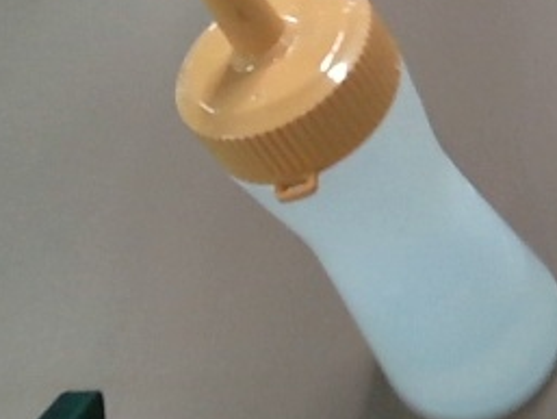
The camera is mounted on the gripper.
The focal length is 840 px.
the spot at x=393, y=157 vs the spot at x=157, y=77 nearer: spot at x=393, y=157
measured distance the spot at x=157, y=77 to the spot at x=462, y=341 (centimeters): 29.7
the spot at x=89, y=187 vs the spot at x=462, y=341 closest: spot at x=462, y=341
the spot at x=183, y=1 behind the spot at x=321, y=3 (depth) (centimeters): 33.8
